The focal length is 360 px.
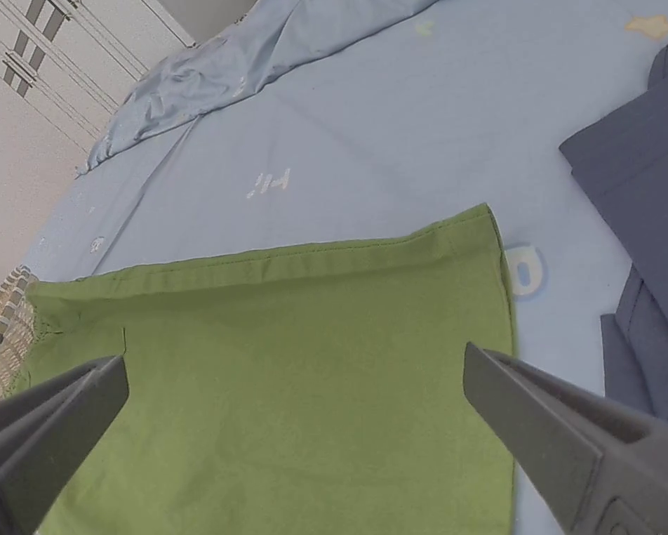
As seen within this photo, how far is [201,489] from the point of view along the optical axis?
0.619 ft

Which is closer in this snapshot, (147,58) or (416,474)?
(416,474)

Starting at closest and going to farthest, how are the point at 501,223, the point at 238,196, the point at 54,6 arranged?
the point at 501,223 → the point at 238,196 → the point at 54,6

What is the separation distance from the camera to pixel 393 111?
28.6cm

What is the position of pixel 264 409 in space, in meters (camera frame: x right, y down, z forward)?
(-0.037, 0.080, 0.200)

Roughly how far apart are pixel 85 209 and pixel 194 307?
688 millimetres

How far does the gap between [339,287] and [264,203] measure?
0.14 metres

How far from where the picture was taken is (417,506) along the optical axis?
14.2 centimetres

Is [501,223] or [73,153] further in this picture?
[73,153]

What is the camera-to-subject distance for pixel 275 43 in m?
0.47

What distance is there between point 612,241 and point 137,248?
0.48 metres

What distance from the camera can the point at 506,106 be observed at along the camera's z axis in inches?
8.65

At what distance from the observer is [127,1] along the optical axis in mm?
936

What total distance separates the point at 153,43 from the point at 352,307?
1.43m

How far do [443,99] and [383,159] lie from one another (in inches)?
2.68

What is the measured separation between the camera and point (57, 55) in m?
1.24

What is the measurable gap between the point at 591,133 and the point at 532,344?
11.4 cm

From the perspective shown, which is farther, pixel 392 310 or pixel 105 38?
pixel 105 38

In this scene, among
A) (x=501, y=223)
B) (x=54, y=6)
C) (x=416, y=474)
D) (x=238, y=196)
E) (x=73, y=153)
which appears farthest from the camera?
(x=73, y=153)

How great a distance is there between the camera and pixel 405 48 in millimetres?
328

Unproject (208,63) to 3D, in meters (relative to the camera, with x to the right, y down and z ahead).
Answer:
(-0.222, -0.360, 0.556)

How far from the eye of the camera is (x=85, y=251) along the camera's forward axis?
55.7cm

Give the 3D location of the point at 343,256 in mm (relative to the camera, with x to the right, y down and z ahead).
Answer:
(5, -6, 195)
